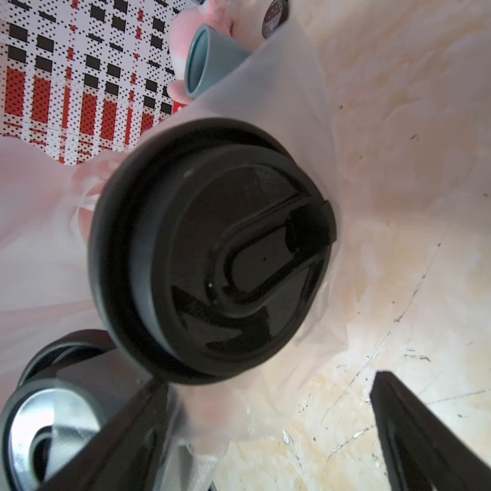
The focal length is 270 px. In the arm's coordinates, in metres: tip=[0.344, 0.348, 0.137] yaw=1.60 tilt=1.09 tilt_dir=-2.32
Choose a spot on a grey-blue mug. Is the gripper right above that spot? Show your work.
Grey-blue mug: at (208, 64)
Spot straight below the gripper: (435, 358)
Error right in the image ≈ -0.166 m
Error up in the image ≈ 0.272 m
Image right, in the arm's axes = (cos(yaw), sin(yaw)) = (cos(1.60), sin(1.60)) = (-0.029, 1.000)
Image up, in the arm's axes = (-sin(yaw), cos(yaw)) = (-1.000, -0.029)
Move = error right × image right + error up × image up = -0.166 × (-0.029, 1.000) + 0.272 × (-1.000, -0.029) = (-0.267, -0.174) m
Goal = tip + move = (0.344, 0.348) + (-0.267, -0.174) = (0.077, 0.174) m
Distance to move = √((-0.267)² + (-0.174)²) = 0.319 m
Lined up (within 0.02 m)? 0.319 ≥ 0.02, so no
